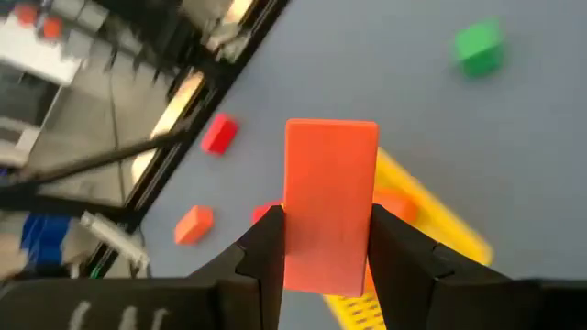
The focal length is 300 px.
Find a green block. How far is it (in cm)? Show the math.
Location: (480, 40)
Endpoints: (473, 25), (485, 74)
Size in pixels = sqrt((485 - 473)**2 + (74 - 25)**2) = 50 px
Actual size ~ 4.4 cm
Distance from the camera = focal length * actual size / size in pixels = 300 * 4.4 / 50 = 26.4 cm
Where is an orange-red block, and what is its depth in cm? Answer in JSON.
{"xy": [331, 146], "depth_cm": 9.7}
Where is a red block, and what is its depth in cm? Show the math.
Location: (218, 137)
Endpoints: (210, 152), (230, 117)
Size in pixels = sqrt((230 - 210)**2 + (152 - 117)**2) = 40 px
Actual size ~ 6.5 cm
Distance from the camera = focal length * actual size / size in pixels = 300 * 6.5 / 40 = 48.8 cm
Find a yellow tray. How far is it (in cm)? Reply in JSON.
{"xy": [355, 311], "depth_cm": 23.2}
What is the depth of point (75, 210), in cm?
53.9
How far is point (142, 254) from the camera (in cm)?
56.5
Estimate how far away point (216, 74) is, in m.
0.51
